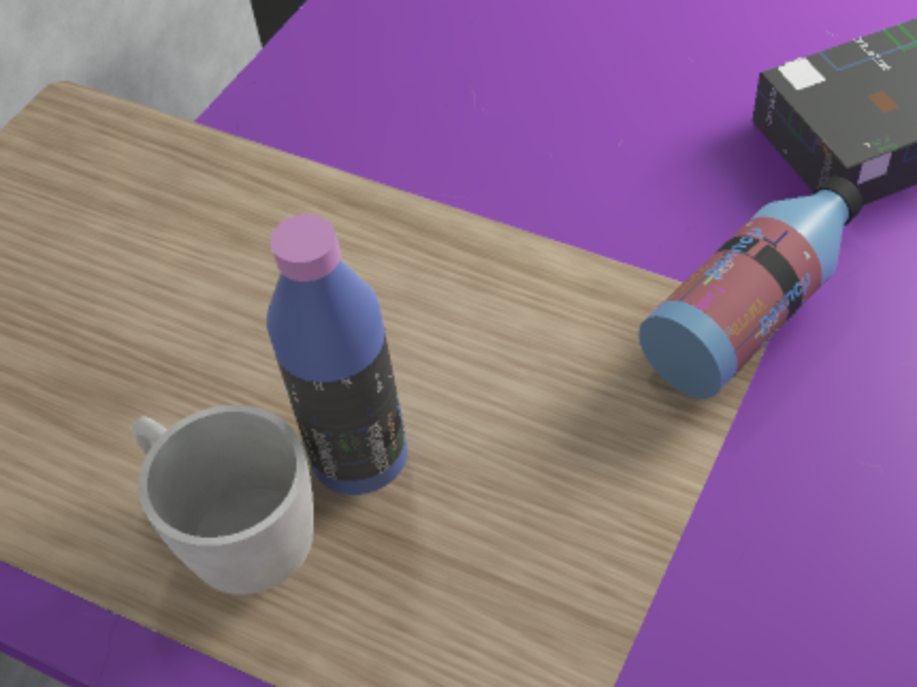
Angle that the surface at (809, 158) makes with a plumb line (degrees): 0
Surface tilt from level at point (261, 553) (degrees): 85
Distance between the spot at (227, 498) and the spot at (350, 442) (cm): 9.1
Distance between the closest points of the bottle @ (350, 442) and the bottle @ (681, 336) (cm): 14.8
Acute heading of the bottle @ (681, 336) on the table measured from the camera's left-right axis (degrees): 46
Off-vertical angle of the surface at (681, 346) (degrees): 0
